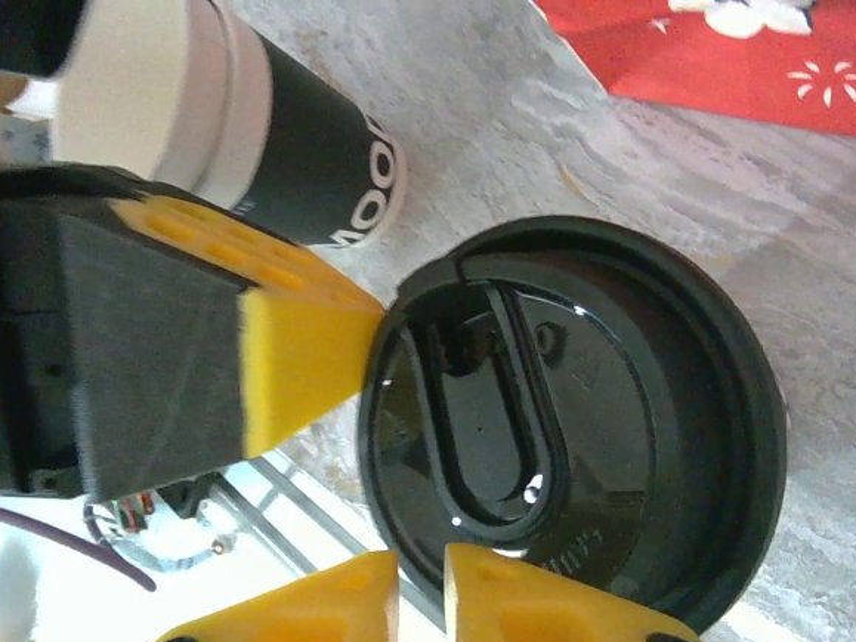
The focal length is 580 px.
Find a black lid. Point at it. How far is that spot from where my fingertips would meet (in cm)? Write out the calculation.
Where the fingertips would meet: at (422, 574), depth ≈ 9.3 cm
Black lid: at (593, 429), depth ≈ 9.5 cm
Forward = object depth - fingertip depth = 9.5 - 9.3 = 0.2 cm
Right of the fingertips ≈ 2.8 cm
Down from the fingertips ≈ -2.3 cm
Total distance = √(forward² + right² + down²) = √(0.2² + 2.8² + (-2.3)²) = 3.6 cm
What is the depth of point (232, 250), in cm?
12.2
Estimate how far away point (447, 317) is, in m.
0.11
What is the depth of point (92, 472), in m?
0.12
